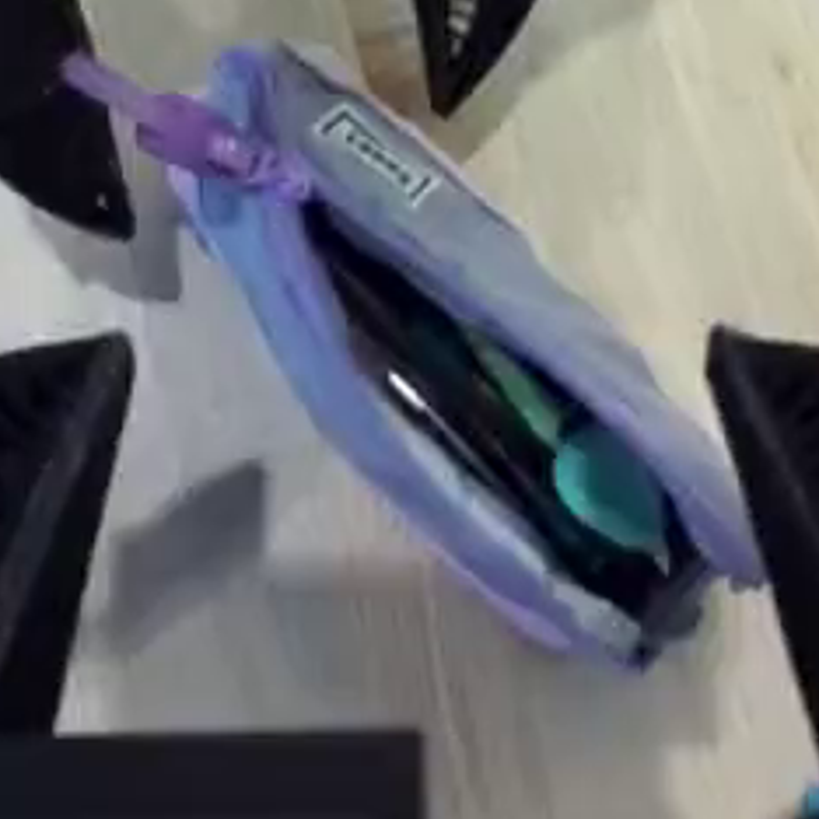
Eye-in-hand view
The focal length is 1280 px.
The bag less wide than 8 in? Yes or no?
yes
Report the depth value at the bag. I need it in inches. Tell me briefly.
Estimated at 14.4 in.
How long is the bag from one end to the other (inches)? Tell me briefly.
Looks like 8.5 in.
Where along the depth axis is the small sewn label, counting from the camera (inches)? Tell me briefly.
Approximately 14.6 in.
